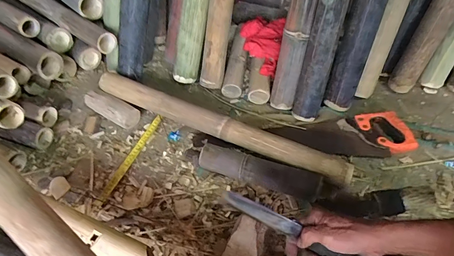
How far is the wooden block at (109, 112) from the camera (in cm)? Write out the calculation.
Endpoints: (85, 93), (138, 123)
Real span ≈ 16.1 cm
Apparent span = √((138 − 85)² + (123 − 93)²) = 61 px
Focal length ≈ 320 px
Distance = focal length × real span ÷ apparent span = 320 × 16.1 ÷ 61 = 84.5 cm
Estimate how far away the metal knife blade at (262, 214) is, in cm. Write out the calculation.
Endpoints: (222, 195), (300, 233)
Real span ≈ 13.9 cm
Apparent span = √((300 − 222)² + (233 − 195)²) = 87 px
Distance = focal length × real span ÷ apparent span = 320 × 13.9 ÷ 87 = 51.1 cm
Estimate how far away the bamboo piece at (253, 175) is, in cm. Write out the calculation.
Endpoints: (199, 154), (321, 190)
Real span ≈ 27.8 cm
Apparent span = √((321 − 199)² + (190 − 154)²) = 127 px
Distance = focal length × real span ÷ apparent span = 320 × 27.8 ÷ 127 = 70.0 cm
